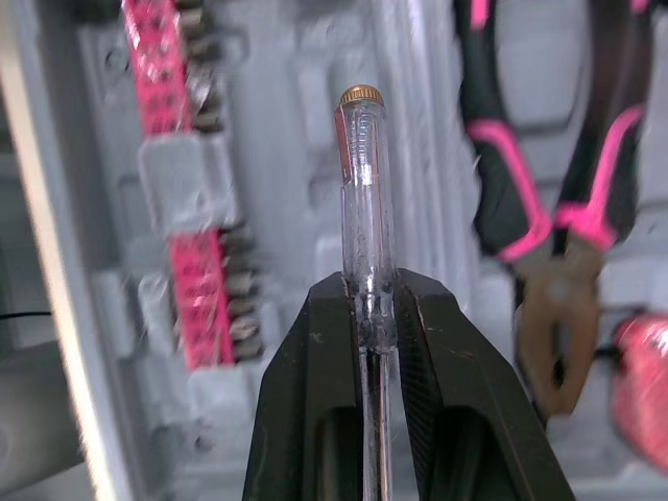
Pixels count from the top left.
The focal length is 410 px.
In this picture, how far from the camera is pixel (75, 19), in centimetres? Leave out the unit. 13.4
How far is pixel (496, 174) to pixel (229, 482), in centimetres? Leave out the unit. 14.5
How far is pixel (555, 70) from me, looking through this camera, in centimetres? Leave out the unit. 12.7
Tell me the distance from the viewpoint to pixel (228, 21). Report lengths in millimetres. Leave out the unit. 131
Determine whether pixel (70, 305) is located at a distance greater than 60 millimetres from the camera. yep
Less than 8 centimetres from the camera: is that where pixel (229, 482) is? nope
